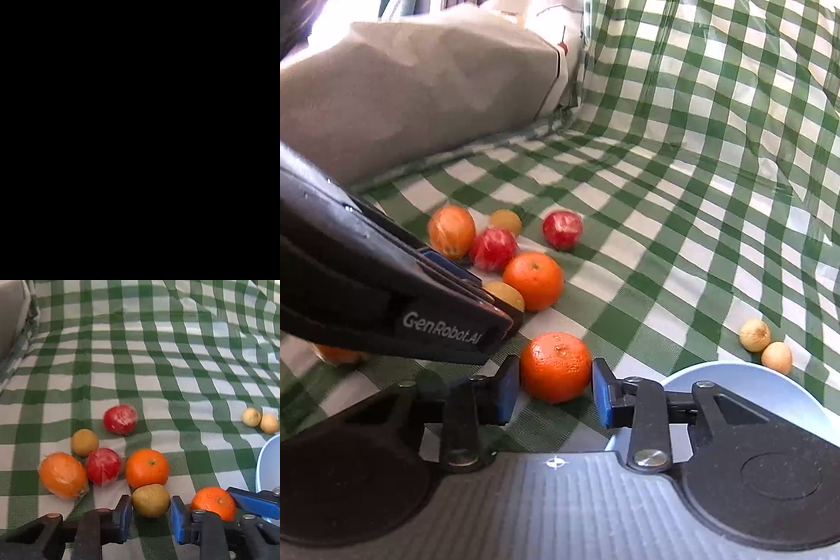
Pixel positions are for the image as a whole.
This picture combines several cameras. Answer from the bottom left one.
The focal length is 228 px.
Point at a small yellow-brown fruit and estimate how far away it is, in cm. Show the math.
Pixel: (151, 500)
Opposite edges: (148, 484), (154, 518)
Size in pixels = sqrt((154 - 148)^2 + (518 - 484)^2) = 35 px
Actual size ≈ 2.3 cm
Depth = focal length * actual size / size in pixels = 228 * 2.3 / 35 = 15.0 cm
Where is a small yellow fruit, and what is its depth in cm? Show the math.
Pixel: (85, 442)
Opposite edges: (72, 451), (95, 433)
Size in pixels = sqrt((95 - 72)^2 + (451 - 433)^2) = 29 px
Actual size ≈ 2.8 cm
Depth = focal length * actual size / size in pixels = 228 * 2.8 / 29 = 22.0 cm
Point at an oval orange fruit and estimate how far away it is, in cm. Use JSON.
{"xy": [63, 475], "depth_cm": 16.4}
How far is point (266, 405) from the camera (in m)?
0.337
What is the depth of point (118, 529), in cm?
9.8
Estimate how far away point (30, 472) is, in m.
0.189
